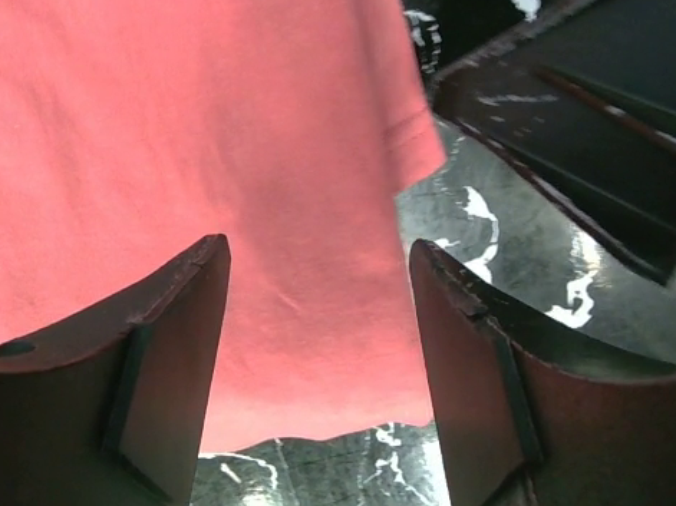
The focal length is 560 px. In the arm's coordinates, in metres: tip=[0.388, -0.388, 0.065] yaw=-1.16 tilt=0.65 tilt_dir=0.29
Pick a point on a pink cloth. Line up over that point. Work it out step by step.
Pink cloth: pixel (138, 43)
Where the gripper would land: (316, 246)
Offset right in the image: about -0.048 m
Offset up in the image: about 0.055 m
Image right, in the arm's axes = (cos(yaw), sin(yaw)) = (cos(-1.16), sin(-1.16)) = (0.399, -0.917)
Image up, in the arm's axes = (-sin(yaw), cos(yaw)) = (0.917, 0.399)
Move = offset right * image right + offset up * image up = -0.048 * (0.399, -0.917) + 0.055 * (0.917, 0.399) = (0.031, 0.066) m
New position = tip + move = (0.388, -0.388) + (0.031, 0.066) = (0.419, -0.322) m
Distance to move = sqrt(0.031^2 + 0.066^2) = 0.073 m
Lined up before moving (within 0.02 m)? 0.073 >= 0.02, so no
